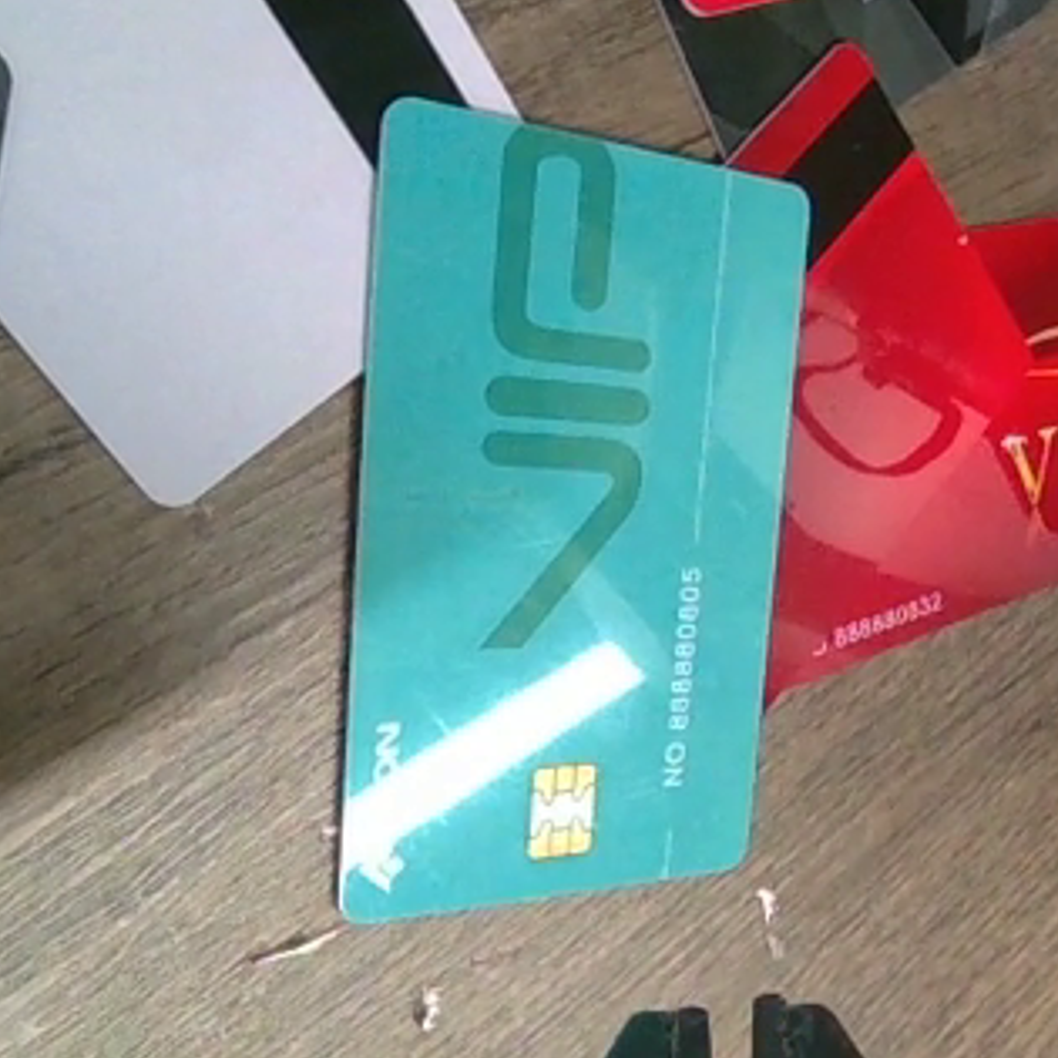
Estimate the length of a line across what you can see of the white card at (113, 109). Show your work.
Physical size ≈ 2.9 cm
Endpoints: (0, 181), (270, 11)
Apparent size = √((270 - 0)² + (181 - 11)²) = 319 px
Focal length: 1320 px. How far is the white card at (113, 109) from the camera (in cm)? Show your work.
Depth = focal length · physical size / apparent size = 1320 · 2.9 / 319 = 12.0 cm
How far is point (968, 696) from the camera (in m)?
0.195
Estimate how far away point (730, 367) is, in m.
0.158
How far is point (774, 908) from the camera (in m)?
0.178
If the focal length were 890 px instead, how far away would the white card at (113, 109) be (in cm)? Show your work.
Depth = focal length · physical size / apparent size = 890 · 2.9 / 319 = 8.1 cm
